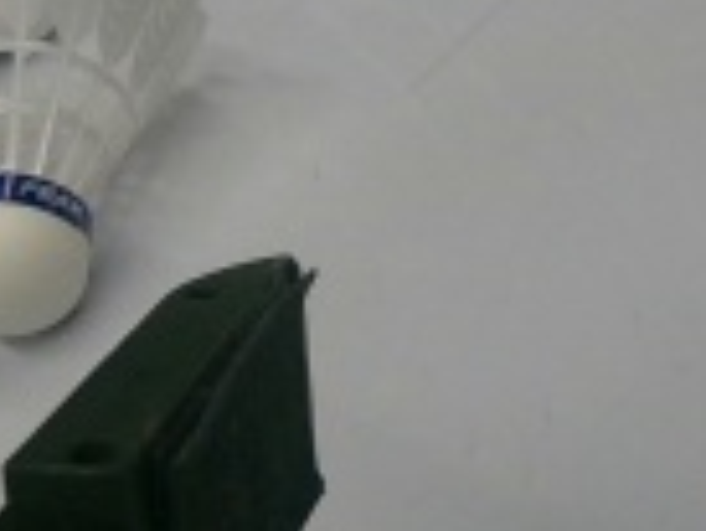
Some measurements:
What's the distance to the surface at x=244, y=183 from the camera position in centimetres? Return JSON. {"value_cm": 23.1}
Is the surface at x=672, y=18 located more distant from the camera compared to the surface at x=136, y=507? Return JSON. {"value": true}
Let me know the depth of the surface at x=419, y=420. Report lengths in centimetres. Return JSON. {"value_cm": 17.4}
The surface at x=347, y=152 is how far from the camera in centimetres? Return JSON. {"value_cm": 22.9}
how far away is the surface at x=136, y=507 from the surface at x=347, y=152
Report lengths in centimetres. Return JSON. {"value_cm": 16.4}
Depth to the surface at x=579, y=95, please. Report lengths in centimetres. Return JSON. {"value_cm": 22.3}
